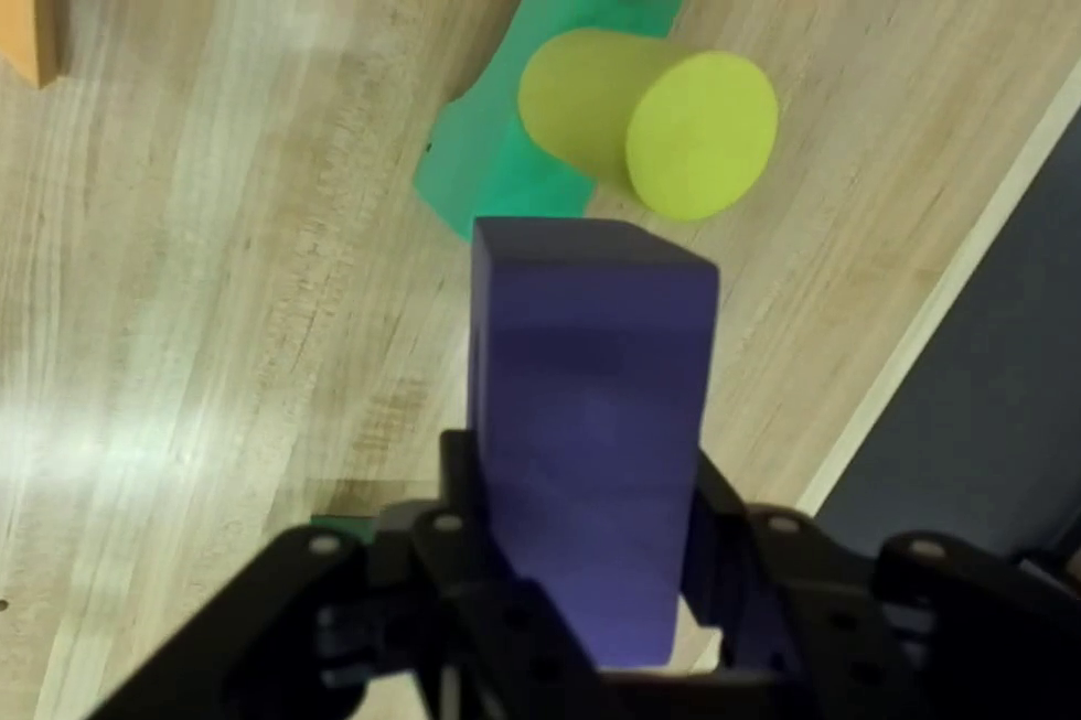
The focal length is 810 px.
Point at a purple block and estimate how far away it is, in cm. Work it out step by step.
Position in the image: (592, 293)
Edge pixels: (477, 439), (697, 446)
Apparent span = √((697 - 477)² + (446 - 439)²) = 220 px
True span ≈ 3.8 cm
Distance from the camera = focal length × true span / apparent span = 810 × 3.8 / 220 = 14.0 cm
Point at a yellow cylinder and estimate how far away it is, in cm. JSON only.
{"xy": [646, 108], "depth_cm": 17.8}
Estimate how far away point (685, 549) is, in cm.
14.8
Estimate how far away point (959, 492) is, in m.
2.020
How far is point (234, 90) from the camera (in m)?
0.304
